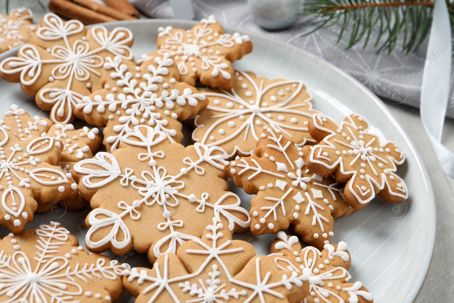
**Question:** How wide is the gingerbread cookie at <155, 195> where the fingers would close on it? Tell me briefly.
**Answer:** A grasp on the gingerbread cookie at <155, 195> requires a jaw opening of about 84 mm.

